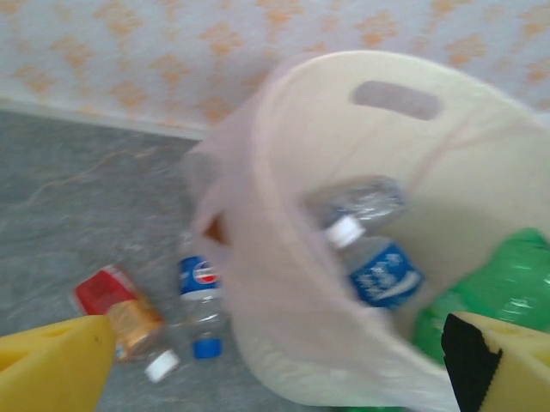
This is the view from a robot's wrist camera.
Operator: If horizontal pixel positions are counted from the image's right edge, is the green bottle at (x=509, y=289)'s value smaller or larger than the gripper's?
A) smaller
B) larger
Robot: A
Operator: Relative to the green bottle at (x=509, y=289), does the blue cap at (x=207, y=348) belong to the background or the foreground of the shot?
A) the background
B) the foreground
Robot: A
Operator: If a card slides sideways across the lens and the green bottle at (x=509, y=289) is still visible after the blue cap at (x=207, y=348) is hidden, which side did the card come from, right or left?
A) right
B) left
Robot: B
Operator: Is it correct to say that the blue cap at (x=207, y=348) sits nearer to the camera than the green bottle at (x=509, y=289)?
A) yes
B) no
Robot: B
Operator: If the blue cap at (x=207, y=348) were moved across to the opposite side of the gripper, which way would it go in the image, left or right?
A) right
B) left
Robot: A
